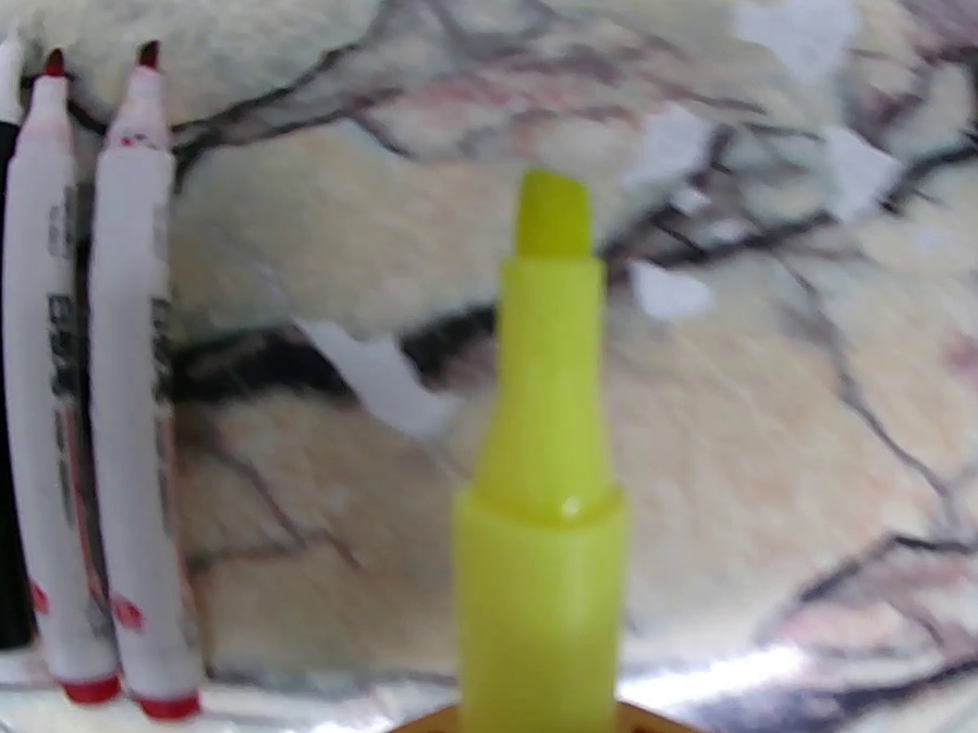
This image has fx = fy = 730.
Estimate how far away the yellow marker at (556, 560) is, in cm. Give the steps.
True size ≈ 1.3 cm
Edges: (455, 560), (625, 560)
Size in the image = 625 - 455 = 170 px
Distance = focal length × true size / size in the image = 730 × 1.3 / 170 = 5.6 cm
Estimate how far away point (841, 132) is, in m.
0.15
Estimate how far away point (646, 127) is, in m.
0.14
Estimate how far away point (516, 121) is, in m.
0.14
